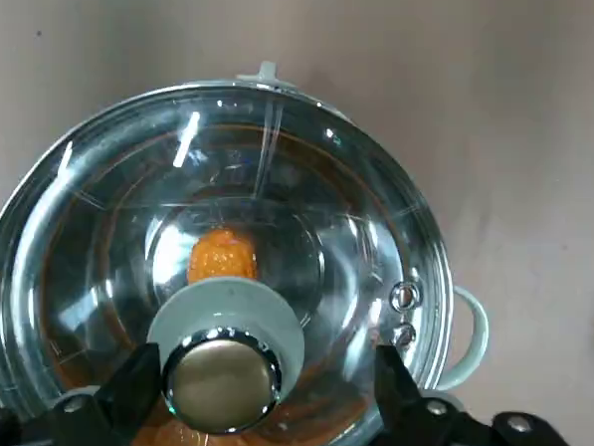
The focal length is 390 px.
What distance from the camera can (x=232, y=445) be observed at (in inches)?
7.91

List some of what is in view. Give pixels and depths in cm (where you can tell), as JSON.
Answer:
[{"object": "glass lid", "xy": [348, 232]}, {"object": "corn", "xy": [221, 258], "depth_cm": 22.6}]

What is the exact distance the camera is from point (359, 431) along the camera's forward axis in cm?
21.0

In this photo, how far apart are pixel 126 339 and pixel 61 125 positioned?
0.593ft

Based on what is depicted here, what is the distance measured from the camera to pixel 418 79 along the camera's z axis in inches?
12.79

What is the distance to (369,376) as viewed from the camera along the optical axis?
218 millimetres

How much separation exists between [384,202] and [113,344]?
0.184 meters

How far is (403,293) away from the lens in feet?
0.704

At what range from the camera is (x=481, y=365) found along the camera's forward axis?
1.223ft

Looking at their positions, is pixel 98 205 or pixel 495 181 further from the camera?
pixel 495 181

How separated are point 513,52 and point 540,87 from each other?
0.039m

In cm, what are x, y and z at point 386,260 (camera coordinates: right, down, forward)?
(5.0, 2.1, 21.7)

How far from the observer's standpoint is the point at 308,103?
18.8cm

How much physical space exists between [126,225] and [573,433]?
0.470 metres

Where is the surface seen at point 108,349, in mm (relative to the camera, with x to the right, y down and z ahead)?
(-115, 78, 232)

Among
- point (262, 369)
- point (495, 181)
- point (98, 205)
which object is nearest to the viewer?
point (262, 369)

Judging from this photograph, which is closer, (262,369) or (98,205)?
(262,369)

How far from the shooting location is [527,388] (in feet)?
1.253
